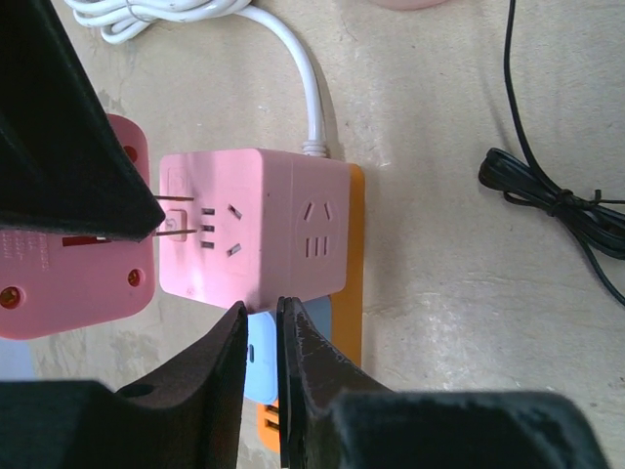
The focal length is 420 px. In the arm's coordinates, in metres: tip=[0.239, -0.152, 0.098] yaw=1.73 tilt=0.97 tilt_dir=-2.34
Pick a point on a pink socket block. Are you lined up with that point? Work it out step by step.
Pink socket block: pixel (263, 251)
Going straight down, the gripper lands at: (331, 288)
Offset right in the picture ≈ -0.003 m
Offset up in the picture ≈ 0.019 m
Picture right, in the arm's axes = (cos(yaw), sin(yaw)) = (cos(1.73), sin(1.73)) = (-0.159, 0.987)
Picture up, in the arm's axes = (-sin(yaw), cos(yaw)) = (-0.987, -0.159)
Move = offset right * picture right + offset up * picture up = -0.003 * (-0.159, 0.987) + 0.019 * (-0.987, -0.159) = (-0.018, -0.006) m
Goal = tip + move = (0.239, -0.152) + (-0.018, -0.006) = (0.221, -0.158) m
Length of the move = sqrt((-0.018)^2 + (-0.006)^2) = 0.019 m
Lined up (within 0.02 m)? 0.019 < 0.02, so yes
